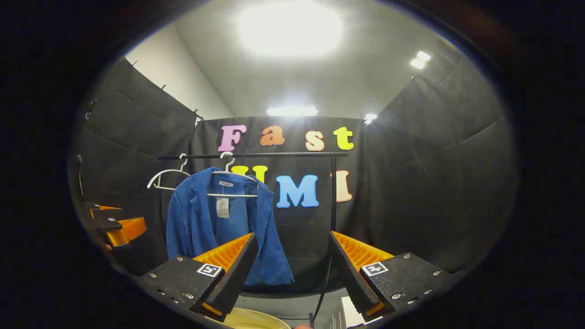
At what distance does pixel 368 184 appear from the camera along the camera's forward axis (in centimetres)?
109.9

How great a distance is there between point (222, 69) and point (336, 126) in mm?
2117

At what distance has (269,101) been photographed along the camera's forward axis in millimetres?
2632

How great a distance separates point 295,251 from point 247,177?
828 millimetres

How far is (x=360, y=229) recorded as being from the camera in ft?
3.31

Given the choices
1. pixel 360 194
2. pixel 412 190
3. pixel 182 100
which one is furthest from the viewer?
pixel 182 100

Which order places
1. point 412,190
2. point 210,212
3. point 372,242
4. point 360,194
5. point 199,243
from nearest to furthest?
point 199,243 < point 210,212 < point 412,190 < point 372,242 < point 360,194

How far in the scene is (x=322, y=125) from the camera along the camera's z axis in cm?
134.5

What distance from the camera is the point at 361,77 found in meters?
1.86

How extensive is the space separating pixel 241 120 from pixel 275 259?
1.30 m

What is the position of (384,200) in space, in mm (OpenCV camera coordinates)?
(655, 263, 880)

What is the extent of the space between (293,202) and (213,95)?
2.60m

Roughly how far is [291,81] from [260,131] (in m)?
1.61

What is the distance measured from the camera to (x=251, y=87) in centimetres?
221.7

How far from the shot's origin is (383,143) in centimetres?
98.5

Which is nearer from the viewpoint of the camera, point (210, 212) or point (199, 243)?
point (199, 243)

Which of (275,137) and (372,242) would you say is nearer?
(372,242)

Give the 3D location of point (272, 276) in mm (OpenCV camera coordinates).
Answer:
(-94, 561, 485)

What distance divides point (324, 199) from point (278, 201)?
14.35 inches

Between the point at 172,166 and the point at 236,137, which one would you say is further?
the point at 236,137

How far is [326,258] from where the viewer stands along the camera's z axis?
92.8 cm

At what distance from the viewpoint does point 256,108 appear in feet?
9.21

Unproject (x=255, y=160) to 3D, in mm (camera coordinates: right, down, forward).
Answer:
(-314, -74, 1179)
